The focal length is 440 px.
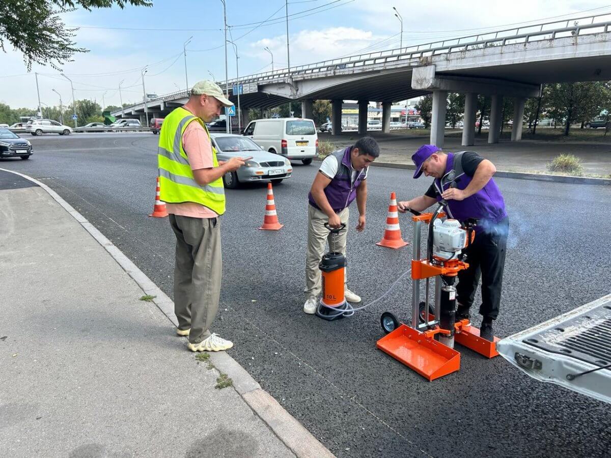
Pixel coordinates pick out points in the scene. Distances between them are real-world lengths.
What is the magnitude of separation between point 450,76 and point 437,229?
29.6m

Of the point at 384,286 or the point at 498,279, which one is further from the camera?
the point at 384,286

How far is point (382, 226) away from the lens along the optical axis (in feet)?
25.7

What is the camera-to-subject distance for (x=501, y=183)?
42.2 ft

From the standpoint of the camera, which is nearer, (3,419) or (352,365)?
(3,419)

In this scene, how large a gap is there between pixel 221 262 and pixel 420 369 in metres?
1.69

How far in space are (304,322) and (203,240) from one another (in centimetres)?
140

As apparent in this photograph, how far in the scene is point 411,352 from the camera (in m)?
3.40

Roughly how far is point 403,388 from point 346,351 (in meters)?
0.63

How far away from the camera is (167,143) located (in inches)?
124

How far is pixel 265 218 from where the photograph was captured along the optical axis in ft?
25.8

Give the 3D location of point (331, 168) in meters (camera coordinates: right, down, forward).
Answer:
(0.24, -0.54, 3.92)

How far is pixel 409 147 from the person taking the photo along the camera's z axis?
104 feet

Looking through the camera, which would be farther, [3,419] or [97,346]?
[97,346]

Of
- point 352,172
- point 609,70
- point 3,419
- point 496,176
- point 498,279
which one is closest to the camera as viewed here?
point 3,419

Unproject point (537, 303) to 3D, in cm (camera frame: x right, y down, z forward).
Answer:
(233, 74, 438)

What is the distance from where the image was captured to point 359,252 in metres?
6.30

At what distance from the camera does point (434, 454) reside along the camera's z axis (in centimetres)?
244

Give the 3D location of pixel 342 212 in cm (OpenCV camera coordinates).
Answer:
(37, -16, 430)

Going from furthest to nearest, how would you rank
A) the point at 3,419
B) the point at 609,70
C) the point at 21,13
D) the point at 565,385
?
the point at 609,70 → the point at 21,13 → the point at 3,419 → the point at 565,385

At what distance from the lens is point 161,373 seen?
125 inches

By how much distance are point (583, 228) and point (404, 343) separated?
5.43 metres

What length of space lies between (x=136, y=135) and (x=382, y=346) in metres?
51.3
